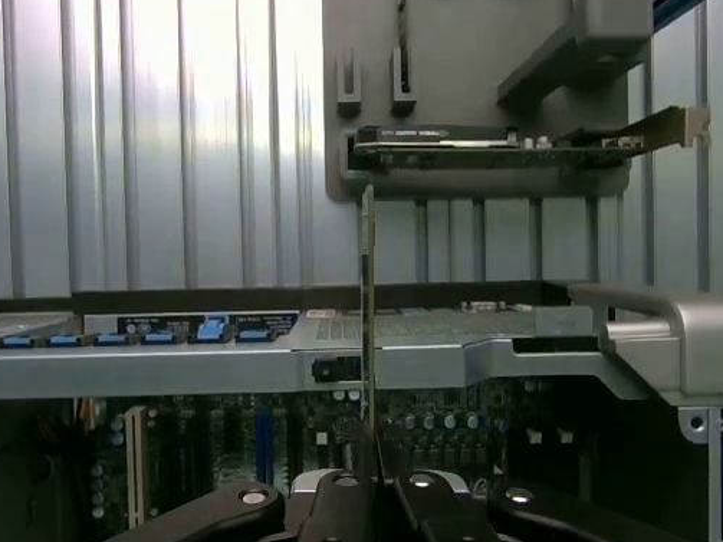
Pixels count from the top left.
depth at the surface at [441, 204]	38.9 cm
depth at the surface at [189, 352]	21.9 cm
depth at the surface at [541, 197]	39.2 cm
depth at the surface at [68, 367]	21.6 cm
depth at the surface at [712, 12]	39.7 cm
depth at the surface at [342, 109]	36.6 cm
